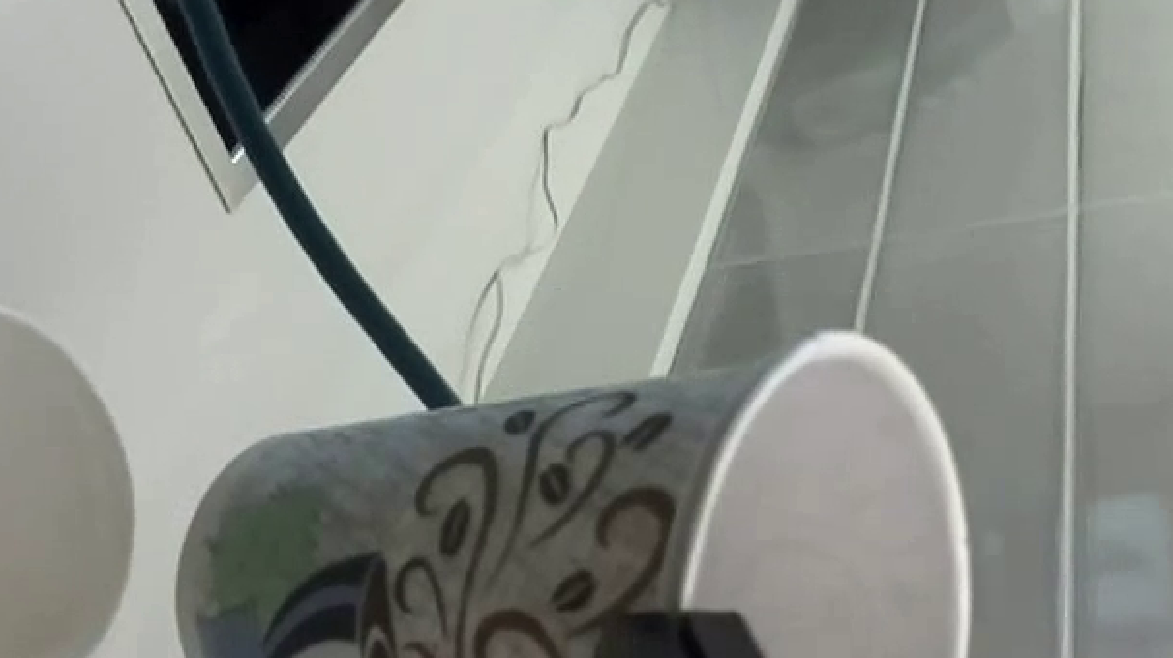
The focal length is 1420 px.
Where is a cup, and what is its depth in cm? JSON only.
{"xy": [421, 550], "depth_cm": 21.0}
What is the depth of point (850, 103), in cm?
97.5
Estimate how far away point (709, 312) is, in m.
0.818
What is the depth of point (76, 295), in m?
0.513
